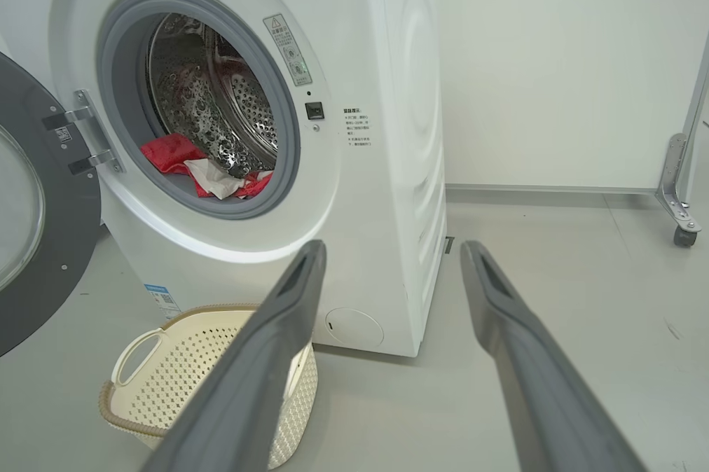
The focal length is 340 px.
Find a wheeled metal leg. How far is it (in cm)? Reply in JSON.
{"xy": [686, 231], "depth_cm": 72.5}
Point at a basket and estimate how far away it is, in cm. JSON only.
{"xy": [144, 397], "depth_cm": 51.4}
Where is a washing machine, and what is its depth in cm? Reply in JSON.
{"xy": [122, 36], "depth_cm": 41.6}
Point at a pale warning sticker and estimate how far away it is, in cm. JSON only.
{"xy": [278, 29], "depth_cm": 36.9}
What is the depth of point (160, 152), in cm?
54.7
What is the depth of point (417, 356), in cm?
60.0
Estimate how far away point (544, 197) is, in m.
1.04
